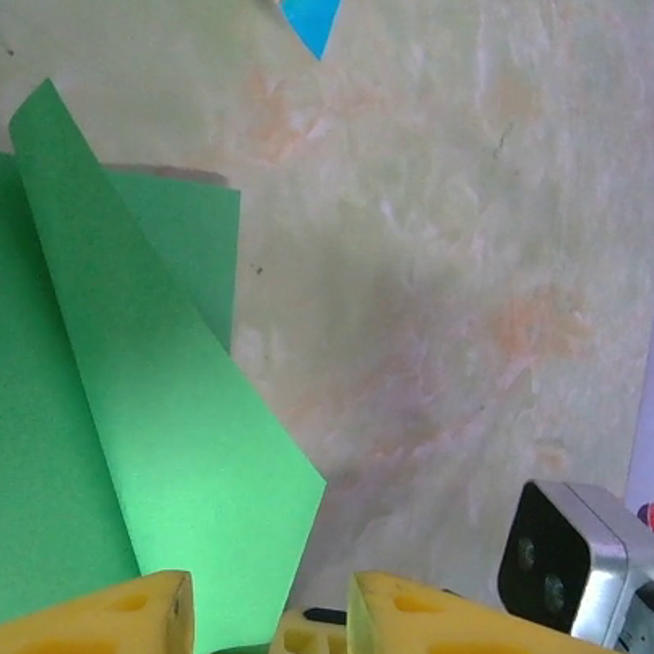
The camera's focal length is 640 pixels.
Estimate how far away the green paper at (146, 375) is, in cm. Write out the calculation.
True span ≈ 12.7 cm
Endpoints: (11, 137), (281, 611)
Span in pixels = √((281 − 11)² + (611 − 137)²) = 546 px
Distance from the camera = focal length × true span ÷ span in pixels = 640 × 12.7 ÷ 546 = 14.9 cm
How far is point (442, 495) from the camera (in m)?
0.310
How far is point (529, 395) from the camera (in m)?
0.380
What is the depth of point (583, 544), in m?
0.156
